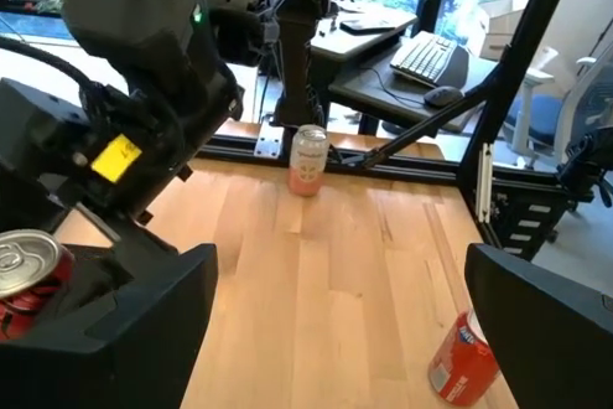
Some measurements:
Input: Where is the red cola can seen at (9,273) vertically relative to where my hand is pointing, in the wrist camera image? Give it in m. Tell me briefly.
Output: Approximately 0.071 m down.
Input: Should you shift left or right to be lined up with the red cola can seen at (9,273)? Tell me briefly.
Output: left
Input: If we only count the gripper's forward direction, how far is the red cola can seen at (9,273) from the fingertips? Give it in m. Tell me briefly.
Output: The red cola can seen at (9,273): 0.106 m.
